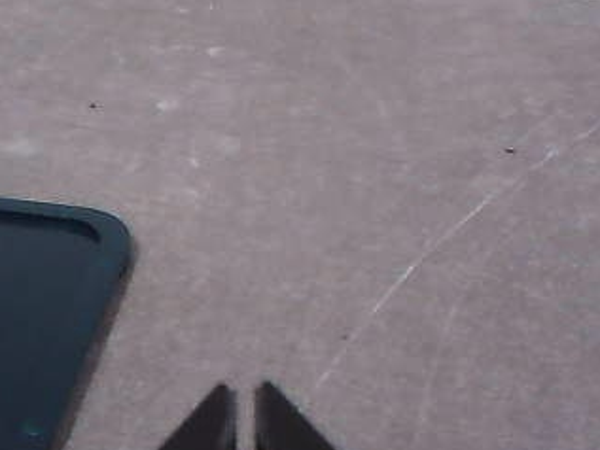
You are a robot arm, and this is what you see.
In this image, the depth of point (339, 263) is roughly 36.7 centimetres.
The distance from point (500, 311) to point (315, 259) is 7.8 centimetres.
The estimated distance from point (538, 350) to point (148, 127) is 22.7 centimetres.
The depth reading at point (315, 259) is 36.7 centimetres.
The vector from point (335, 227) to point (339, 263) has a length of 2.8 centimetres.
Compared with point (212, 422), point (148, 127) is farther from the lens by 34.0 centimetres.
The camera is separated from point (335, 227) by 39.0 centimetres.
